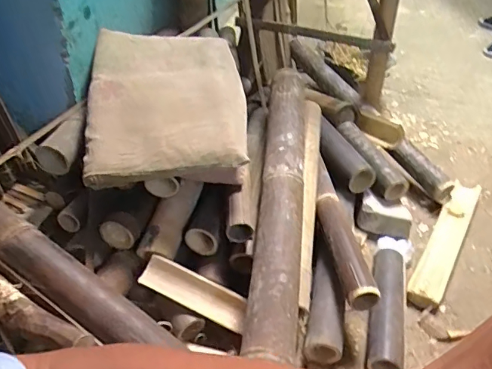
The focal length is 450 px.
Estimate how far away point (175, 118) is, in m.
0.875
